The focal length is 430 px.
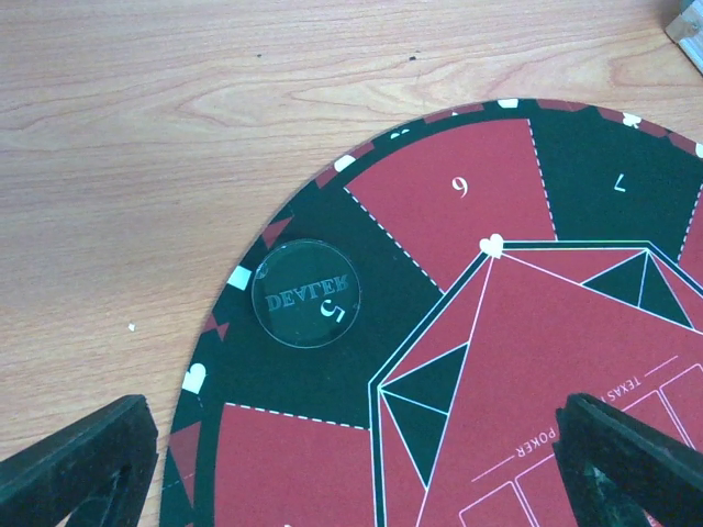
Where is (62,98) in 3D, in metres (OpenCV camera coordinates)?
(-0.169, -0.099, 0.251)

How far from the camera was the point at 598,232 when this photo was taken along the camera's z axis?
0.282 meters

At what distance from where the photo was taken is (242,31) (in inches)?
11.03

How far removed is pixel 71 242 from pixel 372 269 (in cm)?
16.7

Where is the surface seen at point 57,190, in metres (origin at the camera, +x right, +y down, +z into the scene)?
(-0.163, -0.042, 0.238)

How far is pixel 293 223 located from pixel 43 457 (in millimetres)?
195

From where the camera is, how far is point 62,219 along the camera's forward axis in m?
0.235

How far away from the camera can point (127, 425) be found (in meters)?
0.085

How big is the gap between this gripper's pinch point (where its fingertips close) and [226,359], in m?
0.149

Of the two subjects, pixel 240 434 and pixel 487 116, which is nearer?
pixel 240 434

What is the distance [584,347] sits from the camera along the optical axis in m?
0.261

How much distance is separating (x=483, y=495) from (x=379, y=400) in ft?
0.250

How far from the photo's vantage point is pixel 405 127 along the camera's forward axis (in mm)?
279

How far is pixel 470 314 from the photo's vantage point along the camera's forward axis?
0.836 ft

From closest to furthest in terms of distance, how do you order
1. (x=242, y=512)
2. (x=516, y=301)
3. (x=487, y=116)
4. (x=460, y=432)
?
(x=242, y=512), (x=460, y=432), (x=516, y=301), (x=487, y=116)

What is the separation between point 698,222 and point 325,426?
0.290 m

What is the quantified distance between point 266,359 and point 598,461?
0.582 feet

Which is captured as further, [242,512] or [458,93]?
[458,93]

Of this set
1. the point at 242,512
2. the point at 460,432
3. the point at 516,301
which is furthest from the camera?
the point at 516,301

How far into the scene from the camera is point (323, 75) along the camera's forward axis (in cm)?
28.2

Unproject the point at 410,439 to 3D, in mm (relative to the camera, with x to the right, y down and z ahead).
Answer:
(34, 95, 232)

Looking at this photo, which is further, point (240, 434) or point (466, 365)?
point (466, 365)

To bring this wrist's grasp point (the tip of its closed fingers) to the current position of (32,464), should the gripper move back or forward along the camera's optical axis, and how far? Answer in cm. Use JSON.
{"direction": "back", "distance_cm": 3.2}

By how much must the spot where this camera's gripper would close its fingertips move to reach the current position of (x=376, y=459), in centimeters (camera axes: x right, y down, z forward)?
(1.4, 6.8, 13.2)

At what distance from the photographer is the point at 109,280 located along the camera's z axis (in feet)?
0.758

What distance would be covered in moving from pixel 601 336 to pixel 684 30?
257 mm

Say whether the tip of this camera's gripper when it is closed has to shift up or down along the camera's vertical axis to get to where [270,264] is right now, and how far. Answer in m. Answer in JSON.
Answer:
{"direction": "up", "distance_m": 0.035}
